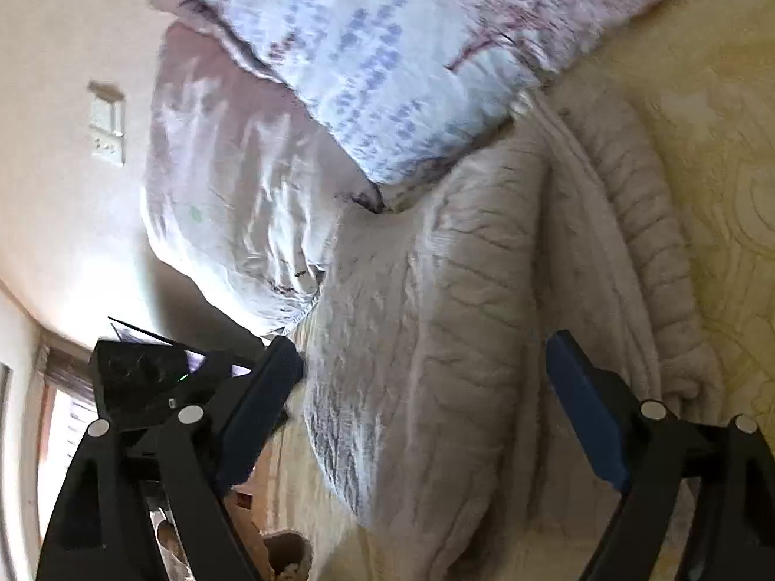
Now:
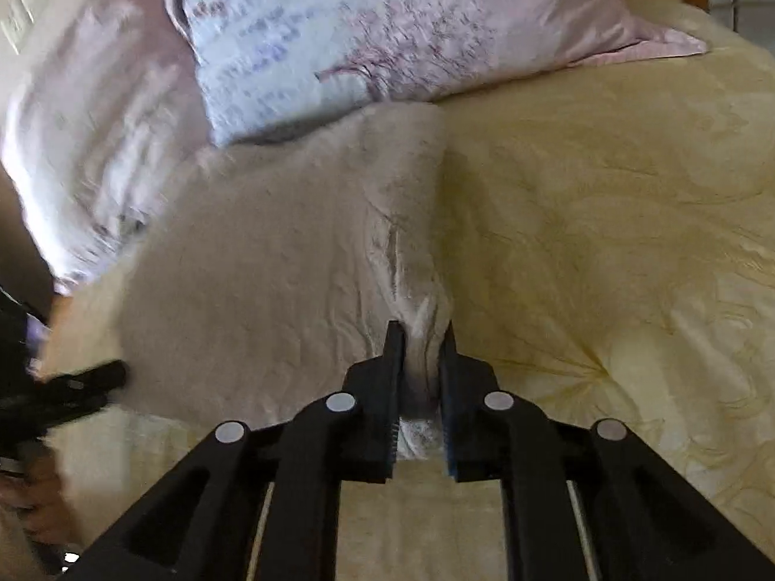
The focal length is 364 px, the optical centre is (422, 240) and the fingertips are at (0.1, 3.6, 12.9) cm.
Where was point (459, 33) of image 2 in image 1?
out of view
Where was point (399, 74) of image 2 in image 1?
[549, 27]
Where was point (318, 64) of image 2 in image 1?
[442, 54]
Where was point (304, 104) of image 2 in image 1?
[448, 104]
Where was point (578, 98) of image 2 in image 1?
out of view
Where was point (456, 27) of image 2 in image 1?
out of view
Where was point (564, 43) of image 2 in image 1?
out of view
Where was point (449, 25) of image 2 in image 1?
out of view
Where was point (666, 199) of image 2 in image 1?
out of view
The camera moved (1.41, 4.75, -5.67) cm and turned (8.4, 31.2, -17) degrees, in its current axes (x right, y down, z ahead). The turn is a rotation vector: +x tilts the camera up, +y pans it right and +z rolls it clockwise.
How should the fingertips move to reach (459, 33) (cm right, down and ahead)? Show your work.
Same point in image 1: out of view, so can't triangulate
Depth ≈ 23.0 cm
Right of the camera ≈ 2.6 cm
Down from the camera ≈ -14.8 cm
From the fingertips = (right, down, depth) − fingertips = (2.6, -14.8, 23.0) − (0.1, 3.6, 12.9) = (2.5, -18.4, 10.1) cm
Would closing now pinch that exact spot? no
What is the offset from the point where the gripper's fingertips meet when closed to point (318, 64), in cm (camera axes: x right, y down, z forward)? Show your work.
Same point in image 1: (442, 54)
Lens distortion: too large to triangulate
Depth ≈ 25.1 cm
Right of the camera ≈ -8.1 cm
Down from the camera ≈ -13.6 cm
From the fingertips = (right, down, depth) − fingertips = (-8.1, -13.6, 25.1) − (0.1, 3.6, 12.9) = (-8.2, -17.2, 12.2) cm
Would closing now pinch that exact spot? no
